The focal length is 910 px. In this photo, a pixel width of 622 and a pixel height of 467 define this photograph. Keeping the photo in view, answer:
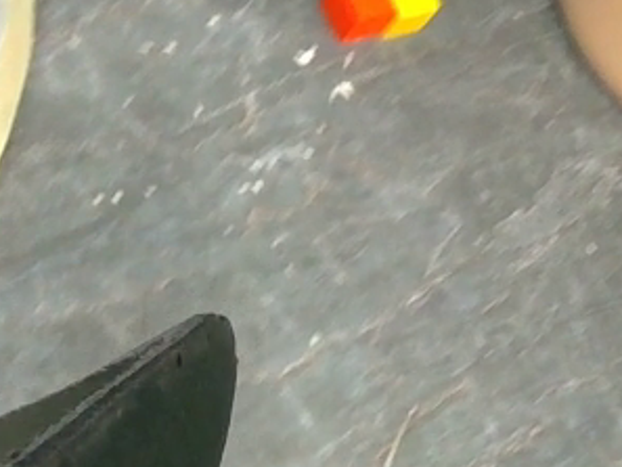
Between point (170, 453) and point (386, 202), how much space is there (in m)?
0.331

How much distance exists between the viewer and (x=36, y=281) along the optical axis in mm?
385

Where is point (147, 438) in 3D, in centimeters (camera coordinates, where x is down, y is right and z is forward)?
(2.5, -1.9, 11.8)

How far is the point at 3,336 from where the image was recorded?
0.376m

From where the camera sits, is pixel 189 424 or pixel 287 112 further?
pixel 287 112

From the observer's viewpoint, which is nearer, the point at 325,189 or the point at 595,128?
the point at 325,189

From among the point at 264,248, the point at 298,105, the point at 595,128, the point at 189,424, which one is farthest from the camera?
the point at 595,128

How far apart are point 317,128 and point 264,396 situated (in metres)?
0.132

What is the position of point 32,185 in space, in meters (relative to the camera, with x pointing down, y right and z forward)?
(-0.020, -0.109, 0.396)

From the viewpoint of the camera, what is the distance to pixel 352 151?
1.477ft

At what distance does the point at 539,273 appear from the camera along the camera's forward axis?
0.466m

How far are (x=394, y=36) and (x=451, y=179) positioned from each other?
0.082 metres

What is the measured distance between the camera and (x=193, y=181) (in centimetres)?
41.9

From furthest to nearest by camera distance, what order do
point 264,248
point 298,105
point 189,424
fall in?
point 298,105, point 264,248, point 189,424

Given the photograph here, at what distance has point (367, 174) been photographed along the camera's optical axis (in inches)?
17.70

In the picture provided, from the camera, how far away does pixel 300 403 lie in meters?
0.404

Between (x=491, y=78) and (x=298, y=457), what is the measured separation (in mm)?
231

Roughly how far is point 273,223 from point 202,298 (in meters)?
0.048

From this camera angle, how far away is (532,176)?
0.484 m

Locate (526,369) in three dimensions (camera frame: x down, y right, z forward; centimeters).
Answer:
(6.9, 10.8, 44.6)

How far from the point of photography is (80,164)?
1.330ft

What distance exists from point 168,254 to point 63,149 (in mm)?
61

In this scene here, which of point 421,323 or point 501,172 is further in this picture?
point 501,172
